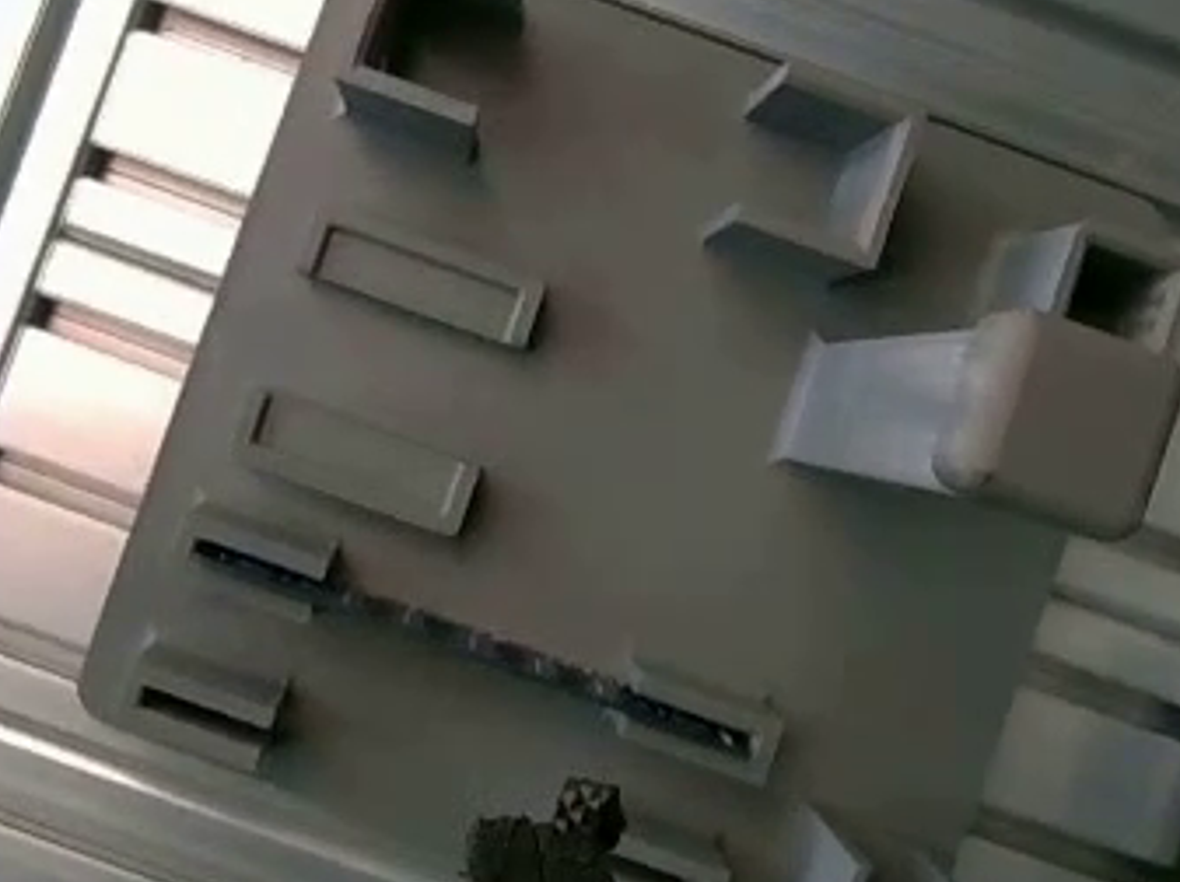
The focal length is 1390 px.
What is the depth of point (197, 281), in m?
0.349
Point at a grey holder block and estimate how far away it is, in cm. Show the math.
Location: (1031, 411)
Opposite edges: (960, 493), (1004, 313)
Span in the image = sqrt((1004 - 960)^2 + (493 - 313)^2) = 185 px
Physical span ≈ 2.8 cm
Distance = focal length * physical span / span in the image = 1390 * 2.8 / 185 = 21.0 cm
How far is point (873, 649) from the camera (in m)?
0.341
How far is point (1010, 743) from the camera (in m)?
0.346
